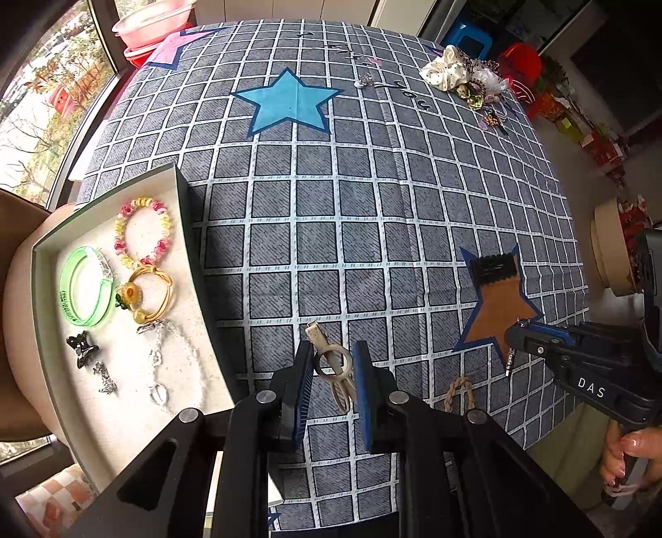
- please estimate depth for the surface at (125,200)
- 17.0 cm
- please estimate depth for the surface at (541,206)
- 29.4 cm
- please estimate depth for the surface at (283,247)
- 20.8 cm
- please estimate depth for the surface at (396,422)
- 7.1 cm
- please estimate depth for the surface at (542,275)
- 26.5 cm
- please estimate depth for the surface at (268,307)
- 19.8 cm
